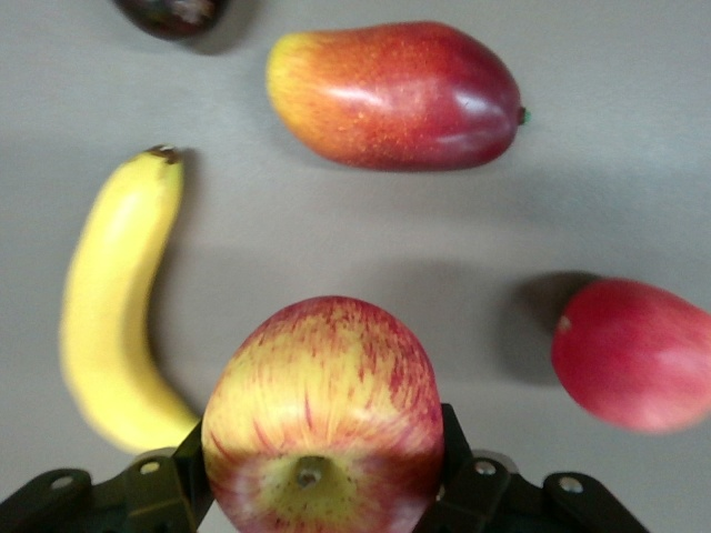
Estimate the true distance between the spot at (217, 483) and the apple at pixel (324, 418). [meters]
0.038 meters.
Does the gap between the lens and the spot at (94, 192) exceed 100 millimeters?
Yes.
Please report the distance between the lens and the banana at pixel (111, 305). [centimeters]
23.3 centimeters.
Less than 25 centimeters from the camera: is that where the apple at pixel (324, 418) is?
Yes.
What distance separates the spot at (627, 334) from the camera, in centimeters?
20.0 centimeters.
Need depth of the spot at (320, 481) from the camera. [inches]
4.5 inches.
